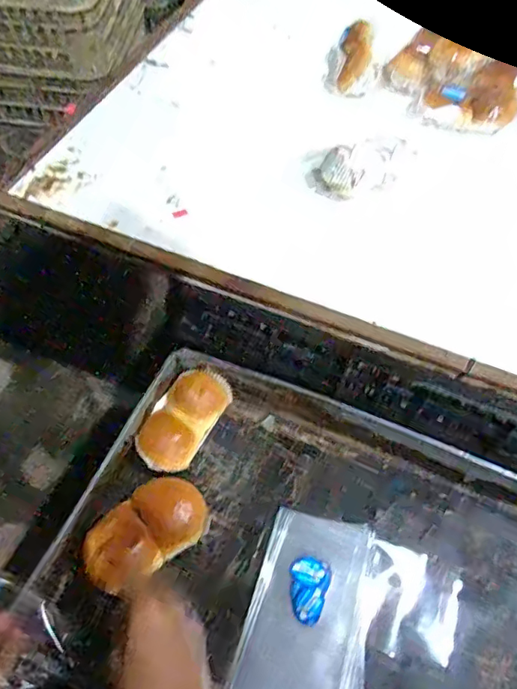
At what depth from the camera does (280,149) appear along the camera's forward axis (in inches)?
30.88

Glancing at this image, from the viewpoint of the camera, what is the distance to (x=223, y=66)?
0.885 meters

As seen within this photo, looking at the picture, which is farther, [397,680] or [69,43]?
[69,43]

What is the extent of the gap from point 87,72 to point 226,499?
957 mm

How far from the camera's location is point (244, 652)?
53.6cm

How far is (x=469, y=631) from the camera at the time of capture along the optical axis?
1.820 feet

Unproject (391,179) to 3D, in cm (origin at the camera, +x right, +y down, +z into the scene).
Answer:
(18.4, -22.9, 70.7)

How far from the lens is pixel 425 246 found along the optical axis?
2.247ft

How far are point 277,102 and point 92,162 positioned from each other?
13.23 inches

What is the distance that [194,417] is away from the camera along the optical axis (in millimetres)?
636

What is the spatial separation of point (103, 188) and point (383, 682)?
0.674 metres

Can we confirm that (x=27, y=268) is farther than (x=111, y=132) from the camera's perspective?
No

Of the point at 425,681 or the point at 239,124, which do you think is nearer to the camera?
the point at 425,681

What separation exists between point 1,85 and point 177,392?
0.853 metres

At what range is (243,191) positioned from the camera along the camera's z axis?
716 millimetres

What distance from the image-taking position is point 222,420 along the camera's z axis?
0.681 metres

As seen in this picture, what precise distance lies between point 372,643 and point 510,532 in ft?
0.684

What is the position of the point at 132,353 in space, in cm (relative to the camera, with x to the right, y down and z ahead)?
(-15.7, 1.1, 64.0)

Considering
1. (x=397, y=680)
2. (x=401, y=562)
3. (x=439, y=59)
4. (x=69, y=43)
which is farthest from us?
(x=69, y=43)

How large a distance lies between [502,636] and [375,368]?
323mm

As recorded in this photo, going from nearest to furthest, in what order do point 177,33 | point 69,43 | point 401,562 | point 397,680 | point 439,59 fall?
point 397,680 < point 401,562 < point 439,59 < point 177,33 < point 69,43

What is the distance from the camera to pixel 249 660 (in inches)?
20.91

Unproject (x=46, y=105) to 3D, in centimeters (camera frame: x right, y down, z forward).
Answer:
(-46.6, -52.6, 112.4)
